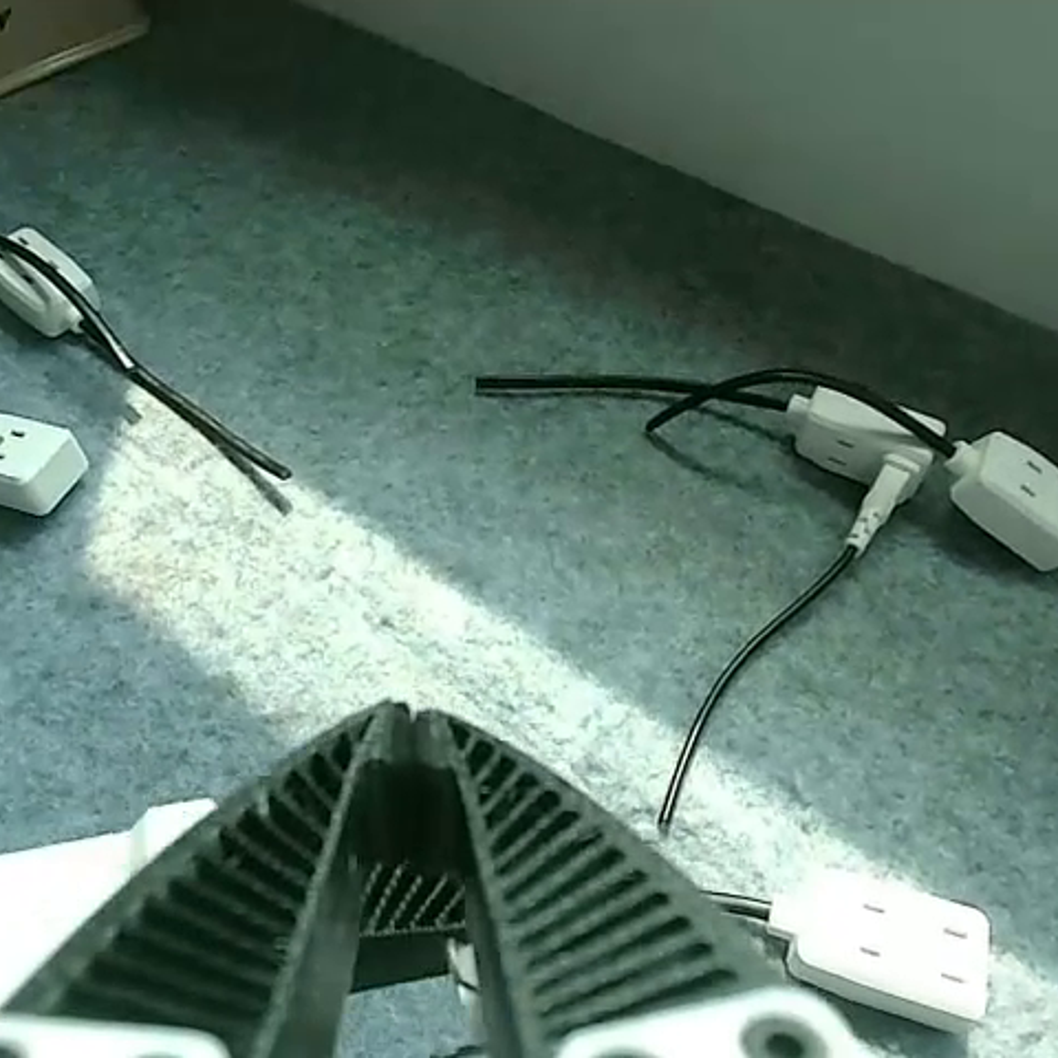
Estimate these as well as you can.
(1) Find the depth of the socket block. I need it in millimetres.
Solution: Approximately 280 millimeters.
(2) The socket block: how wide? I need it in millimetres.
Solution: Approximately 34 millimeters.
